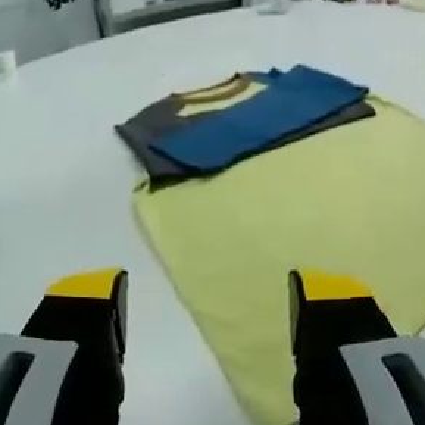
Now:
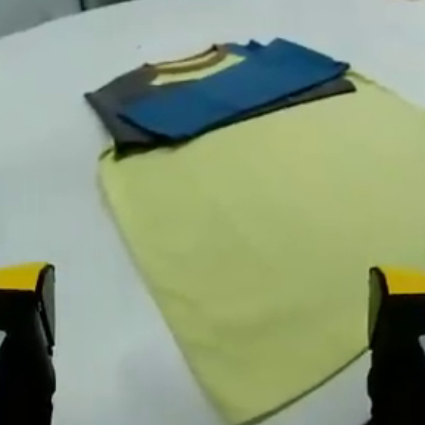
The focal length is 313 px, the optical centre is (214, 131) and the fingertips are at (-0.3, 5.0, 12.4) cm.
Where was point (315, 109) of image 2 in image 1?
[339, 135]
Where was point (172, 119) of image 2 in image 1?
[203, 151]
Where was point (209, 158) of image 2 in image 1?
[240, 187]
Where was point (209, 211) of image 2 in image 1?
[243, 238]
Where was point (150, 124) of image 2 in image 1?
[182, 156]
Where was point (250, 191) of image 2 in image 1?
[281, 219]
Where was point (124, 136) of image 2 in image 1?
[157, 168]
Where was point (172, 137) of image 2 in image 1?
[204, 168]
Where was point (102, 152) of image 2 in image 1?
[136, 185]
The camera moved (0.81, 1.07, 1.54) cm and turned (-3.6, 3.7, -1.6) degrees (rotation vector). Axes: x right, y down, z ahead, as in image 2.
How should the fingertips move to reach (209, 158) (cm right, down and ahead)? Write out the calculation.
Match in image 1: (240, 187)
Lens distortion: small
Without the rotation = (240, 187) rotated by (3.6, -3.7, 1.6) degrees = (218, 167)
Shift in x = 218 - 209 = 9 px, too small to triangulate
Estimated depth ≈ 27.4 cm
Right of the camera = (x - centre x) × depth / focal length = (209 - 214) × 27.4 / 313 = -0.4 cm
Down from the camera = (y - centre y) × depth / focal length = (158 - 131) × 27.4 / 313 = 2.4 cm
From the fingertips = (right, down, depth) - fingertips = (-0.4, 2.4, 27.4) - (-0.3, 5.0, 12.4) = (-0.1, -2.6, 15.0) cm
Between the fingers? no
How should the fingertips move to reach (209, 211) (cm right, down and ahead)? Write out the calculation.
Match in image 1: (243, 238)
Lens distortion: too large to triangulate
Estimated depth ≈ 22.3 cm
Right of the camera = (x - centre x) × depth / focal length = (209 - 214) × 22.3 / 313 = -0.4 cm
Down from the camera = (y - centre y) × depth / focal length = (211 - 131) × 22.3 / 313 = 5.7 cm
From the fingertips = (right, down, depth) - fingertips = (-0.4, 5.7, 22.3) - (-0.3, 5.0, 12.4) = (-0.1, 0.7, 9.9) cm
Between the fingers? no
